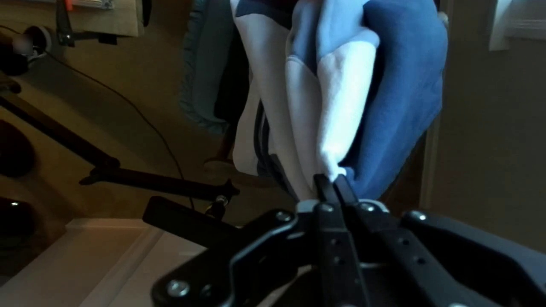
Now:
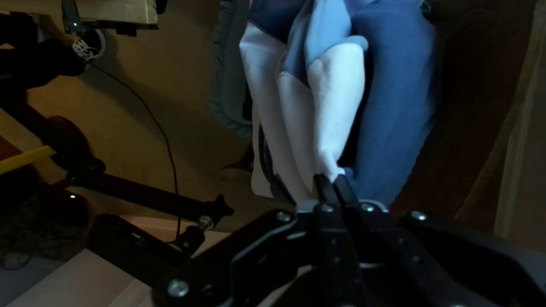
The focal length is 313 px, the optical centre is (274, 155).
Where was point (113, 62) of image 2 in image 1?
[61, 62]
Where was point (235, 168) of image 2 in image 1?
[216, 160]
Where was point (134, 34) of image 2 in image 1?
[115, 43]
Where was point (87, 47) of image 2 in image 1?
[32, 46]
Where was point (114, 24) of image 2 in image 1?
[98, 34]
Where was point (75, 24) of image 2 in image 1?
[68, 36]
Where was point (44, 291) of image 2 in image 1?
out of view
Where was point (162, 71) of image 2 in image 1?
[118, 71]
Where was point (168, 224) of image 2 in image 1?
[128, 223]
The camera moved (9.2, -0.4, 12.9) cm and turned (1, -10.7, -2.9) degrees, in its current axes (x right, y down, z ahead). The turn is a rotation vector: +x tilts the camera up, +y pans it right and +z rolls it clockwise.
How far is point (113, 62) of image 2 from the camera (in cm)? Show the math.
Match in image 1: (61, 62)
Lens distortion: small
Corrected for the turn = (61, 62) rotated by (-1, 10.7, 2.9) degrees = (143, 68)
Disparity in x = 143 - 113 = 30 px
Pixels from centre = 143 - 274 = -131 px
Depth = (focal length × move right - pixels from centre × move ahead) / disparity = (313 × 9.2 - (-131) × 12.9) / 30 = (2879.6 - (-1689.9)) / 30 = 4569.5 / 30 = 152.3 cm
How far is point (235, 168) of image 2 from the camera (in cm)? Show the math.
Match in image 1: (216, 160)
Lens distortion: small
Corrected for the turn = (216, 160) rotated by (-1, 10.7, 2.9) degrees = (275, 164)
Disparity in x = 275 - 235 = 40 px
Pixels from centre = 275 - 274 = 1 px
Depth = (focal length × move right - pixels from centre × move ahead) / disparity = (313 × 9.2 - 1 × 12.9) / 40 = (2879.6 - 12.9) / 40 = 2866.7 / 40 = 71.7 cm
